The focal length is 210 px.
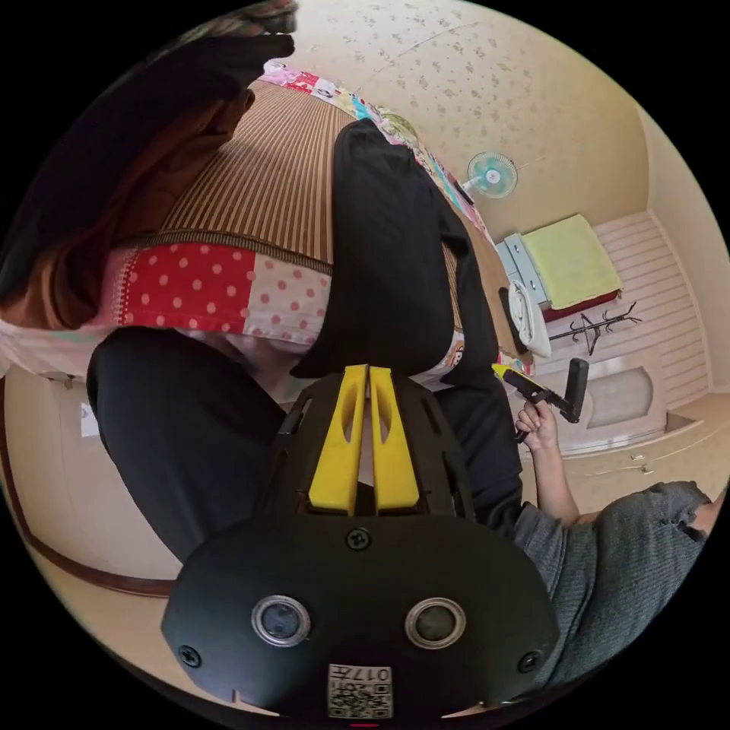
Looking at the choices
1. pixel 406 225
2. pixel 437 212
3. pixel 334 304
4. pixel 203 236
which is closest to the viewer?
pixel 203 236

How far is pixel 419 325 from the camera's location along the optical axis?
1.104ft

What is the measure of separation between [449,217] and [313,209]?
59.8cm

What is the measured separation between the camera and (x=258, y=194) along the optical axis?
0.191m

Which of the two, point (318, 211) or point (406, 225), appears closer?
point (318, 211)

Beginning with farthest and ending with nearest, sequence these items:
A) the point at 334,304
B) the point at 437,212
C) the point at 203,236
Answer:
1. the point at 437,212
2. the point at 334,304
3. the point at 203,236

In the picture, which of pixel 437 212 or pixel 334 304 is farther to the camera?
pixel 437 212

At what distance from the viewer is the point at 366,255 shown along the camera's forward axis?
0.932 ft

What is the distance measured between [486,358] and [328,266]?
18.82 inches

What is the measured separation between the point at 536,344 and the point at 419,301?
0.898m

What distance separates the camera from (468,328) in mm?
500

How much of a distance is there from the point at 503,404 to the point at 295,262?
0.643 metres

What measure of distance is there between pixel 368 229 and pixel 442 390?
18.51 inches

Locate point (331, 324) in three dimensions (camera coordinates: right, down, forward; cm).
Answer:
(-4.5, -5.7, 24.8)

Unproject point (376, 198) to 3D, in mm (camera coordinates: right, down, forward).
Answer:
(15, -340, 339)

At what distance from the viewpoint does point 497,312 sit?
0.805 meters

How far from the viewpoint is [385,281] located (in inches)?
11.75

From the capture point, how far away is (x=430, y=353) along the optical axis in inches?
14.56

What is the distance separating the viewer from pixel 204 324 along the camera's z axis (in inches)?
6.65

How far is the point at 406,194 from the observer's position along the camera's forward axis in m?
0.432

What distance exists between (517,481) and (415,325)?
501 mm

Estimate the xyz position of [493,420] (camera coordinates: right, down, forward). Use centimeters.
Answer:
(34.6, 13.5, 53.4)

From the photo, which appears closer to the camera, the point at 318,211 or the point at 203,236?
the point at 203,236
